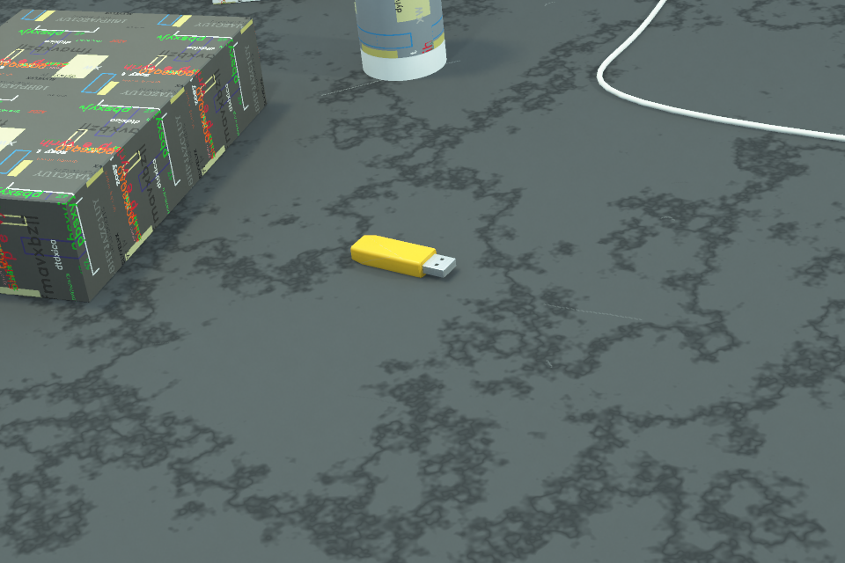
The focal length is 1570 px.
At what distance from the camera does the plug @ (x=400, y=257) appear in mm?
762 millimetres.
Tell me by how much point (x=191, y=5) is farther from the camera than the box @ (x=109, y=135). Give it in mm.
301 millimetres.
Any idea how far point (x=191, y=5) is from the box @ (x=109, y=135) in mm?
323 millimetres.
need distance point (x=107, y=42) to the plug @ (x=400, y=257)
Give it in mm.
256 millimetres.
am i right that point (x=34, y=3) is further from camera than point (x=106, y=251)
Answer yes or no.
Yes.
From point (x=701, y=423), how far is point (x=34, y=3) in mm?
681 millimetres.
